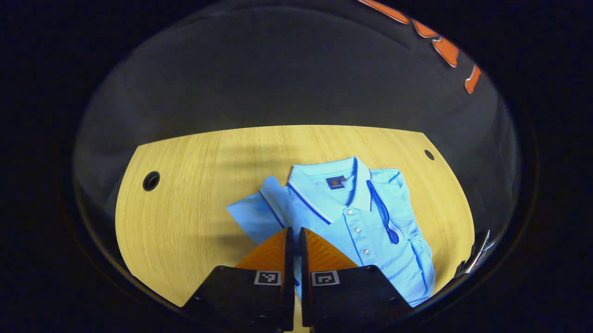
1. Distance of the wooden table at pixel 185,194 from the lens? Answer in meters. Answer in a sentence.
The distance between the lens and the wooden table at pixel 185,194 is 0.209 m.
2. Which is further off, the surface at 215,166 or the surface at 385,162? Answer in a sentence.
Checking the surface at 215,166 against the surface at 385,162, the farther from the camera turns out to be the surface at 385,162.
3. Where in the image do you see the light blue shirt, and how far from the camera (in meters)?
366,217, 0.223 m
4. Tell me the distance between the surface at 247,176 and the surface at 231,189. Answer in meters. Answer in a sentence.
In the real scene, the surface at 247,176 and the surface at 231,189 are separated by 0.038 m, point to point.
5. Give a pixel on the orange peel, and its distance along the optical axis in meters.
I can't spot any orange peel.
